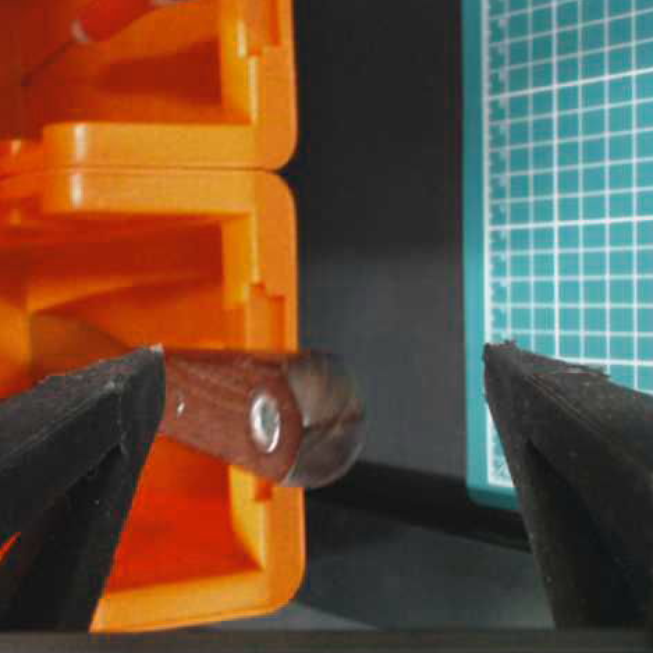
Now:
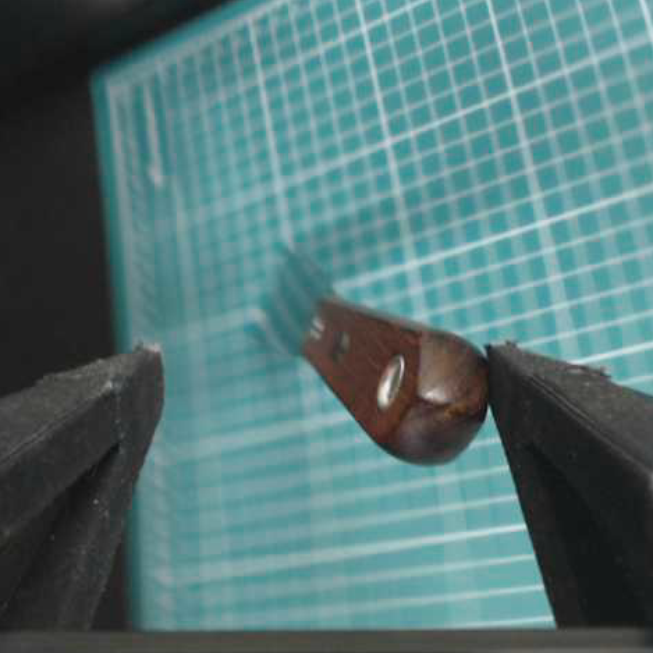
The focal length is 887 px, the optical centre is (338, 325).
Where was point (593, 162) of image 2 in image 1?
out of view
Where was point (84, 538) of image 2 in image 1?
on the gripper
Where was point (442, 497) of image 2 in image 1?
out of view
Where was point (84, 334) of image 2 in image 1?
out of view
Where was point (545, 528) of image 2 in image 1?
on the gripper
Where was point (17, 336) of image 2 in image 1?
out of view
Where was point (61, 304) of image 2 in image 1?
out of view
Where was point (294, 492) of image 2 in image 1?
out of view
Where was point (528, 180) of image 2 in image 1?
out of view
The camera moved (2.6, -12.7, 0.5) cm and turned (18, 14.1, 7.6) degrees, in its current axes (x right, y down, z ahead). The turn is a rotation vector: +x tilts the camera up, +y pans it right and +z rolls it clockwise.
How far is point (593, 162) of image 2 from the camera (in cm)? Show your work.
In image 1: out of view, so can't triangulate
Depth ≈ 30.9 cm
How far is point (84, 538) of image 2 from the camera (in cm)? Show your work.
In image 1: it moves with the camera, so can't triangulate
Depth ≈ 12.5 cm
